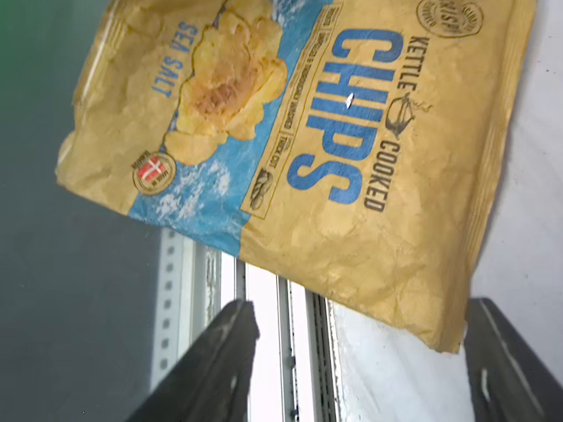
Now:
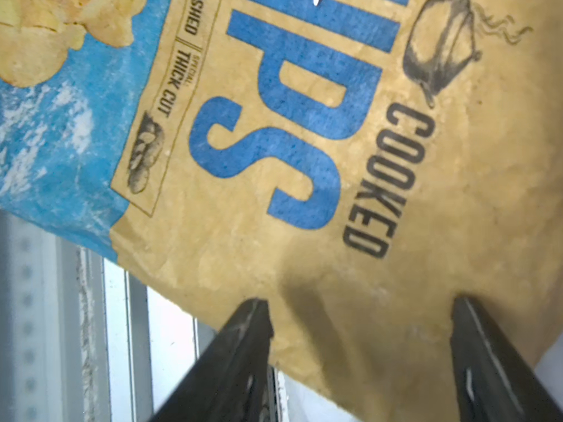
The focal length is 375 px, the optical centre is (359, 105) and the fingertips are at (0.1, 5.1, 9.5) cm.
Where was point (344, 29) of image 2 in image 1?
[361, 115]
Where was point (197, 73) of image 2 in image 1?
[290, 145]
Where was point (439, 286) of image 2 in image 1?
[409, 221]
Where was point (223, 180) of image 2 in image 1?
[305, 190]
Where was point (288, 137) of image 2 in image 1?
[338, 164]
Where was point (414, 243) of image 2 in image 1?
[396, 201]
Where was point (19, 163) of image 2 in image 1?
[188, 202]
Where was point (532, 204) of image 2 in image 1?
[444, 176]
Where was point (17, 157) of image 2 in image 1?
[187, 200]
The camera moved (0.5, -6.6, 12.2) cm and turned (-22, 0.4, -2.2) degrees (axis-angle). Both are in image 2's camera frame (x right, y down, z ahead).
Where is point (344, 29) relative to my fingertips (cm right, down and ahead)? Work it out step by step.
Same point in image 1: (361, 115)
Lens distortion: small, but non-square pixels can throw off triangulation
Estimated depth: about 10.1 cm
Right of the camera = (x - centre x) * depth / focal length = (344 - 359) * 10.1 / 375 = -0.4 cm
Down from the camera = (y - centre y) * depth / focal length = (29 - 105) * 10.1 / 375 = -2.0 cm
Offset = (right, down, depth) - fingertips = (-0.4, -2.0, 10.1) - (0.1, 5.1, 9.5) = (-0.5, -7.1, 0.6) cm
Would the fingertips close on that exact spot? no
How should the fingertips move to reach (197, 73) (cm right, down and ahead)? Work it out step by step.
Same point in image 1: (290, 145)
Lens distortion: small
Without the rotation = (290, 145) rotated by (22, -0.4, 2.2) degrees = (286, -5)
Parallax in x = 286 - 197 = 89 px
Pixels from centre = 286 - 359 = -73 px
Depth = (focal length * move right - pixels from centre * move ahead) / parallax = (375 * 0.5 - (-73) * 12.2) / 89 = (187.5 - (-890.6)) / 89 = 1078.1 / 89 = 12.1 cm
Right of the camera = (x - centre x) * depth / focal length = (197 - 359) * 12.1 / 375 = -5.2 cm
Down from the camera = (y - centre y) * depth / focal length = (73 - 105) * 12.1 / 375 = -1.0 cm
Offset = (right, down, depth) - fingertips = (-5.2, -1.0, 12.1) - (0.1, 5.1, 9.5) = (-5.3, -6.1, 2.6) cm
Would the fingertips close on that exact spot? no
